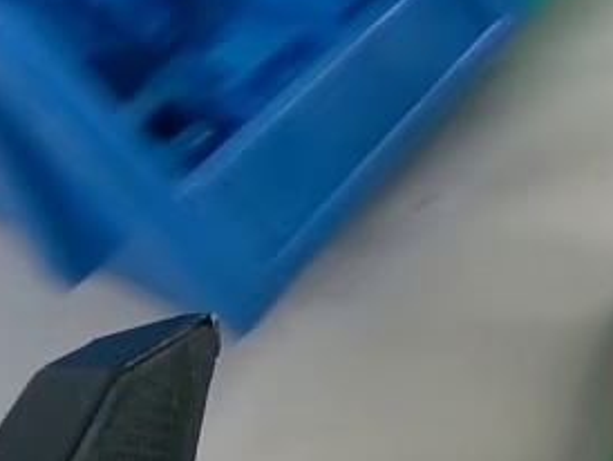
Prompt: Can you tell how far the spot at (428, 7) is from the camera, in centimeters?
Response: 20.5 cm.

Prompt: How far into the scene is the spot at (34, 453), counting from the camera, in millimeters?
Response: 69 mm.

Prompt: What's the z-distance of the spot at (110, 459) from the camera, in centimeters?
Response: 7.3 cm.

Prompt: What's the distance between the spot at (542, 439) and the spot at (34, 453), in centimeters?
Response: 13.0 cm.

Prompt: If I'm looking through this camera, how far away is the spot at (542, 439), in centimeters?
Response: 17.6 cm.

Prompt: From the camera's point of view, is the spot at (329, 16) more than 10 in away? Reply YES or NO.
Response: NO.

